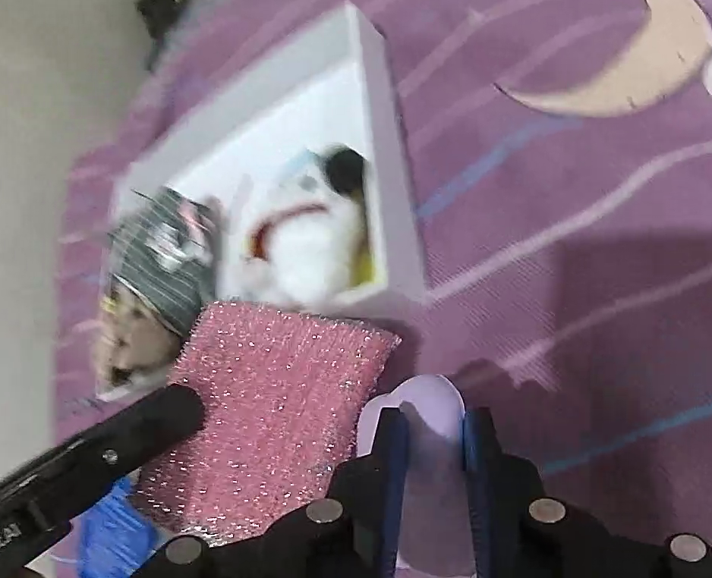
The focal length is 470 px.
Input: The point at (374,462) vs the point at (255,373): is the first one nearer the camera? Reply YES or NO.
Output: YES
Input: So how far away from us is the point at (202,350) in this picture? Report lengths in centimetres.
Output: 17.3cm
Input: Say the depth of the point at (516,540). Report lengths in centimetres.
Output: 6.8cm
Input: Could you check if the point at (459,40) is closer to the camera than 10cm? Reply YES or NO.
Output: NO
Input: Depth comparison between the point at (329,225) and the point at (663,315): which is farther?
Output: The point at (329,225)
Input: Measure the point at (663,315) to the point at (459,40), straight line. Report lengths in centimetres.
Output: 17.8cm
